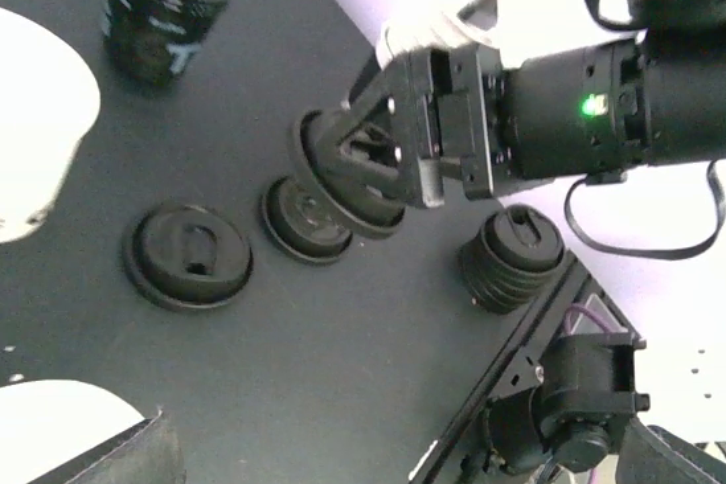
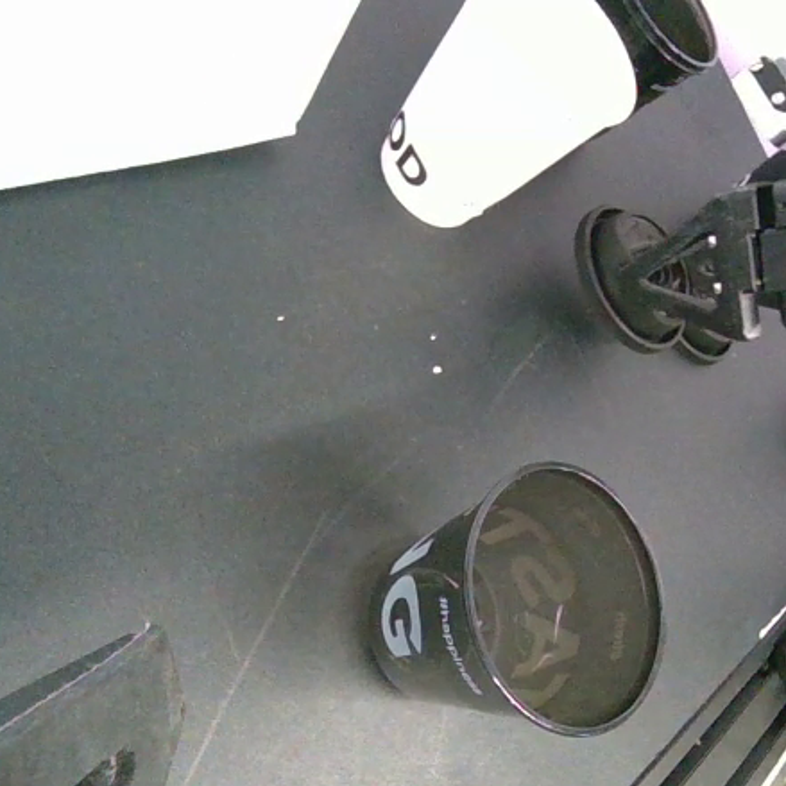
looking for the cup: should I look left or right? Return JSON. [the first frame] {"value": "left"}
